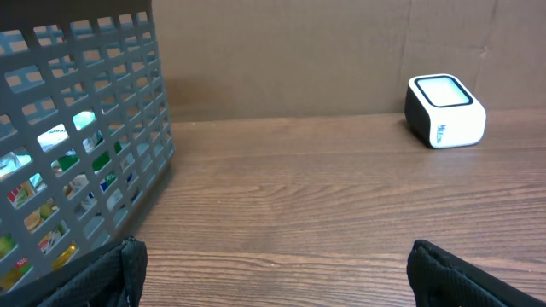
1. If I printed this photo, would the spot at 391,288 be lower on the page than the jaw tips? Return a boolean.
true
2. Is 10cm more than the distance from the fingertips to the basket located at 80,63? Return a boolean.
false
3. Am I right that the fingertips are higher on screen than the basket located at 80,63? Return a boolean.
false
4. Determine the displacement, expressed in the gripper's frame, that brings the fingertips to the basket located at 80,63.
left by 16.3cm; up by 3.9cm; forward by 17.0cm
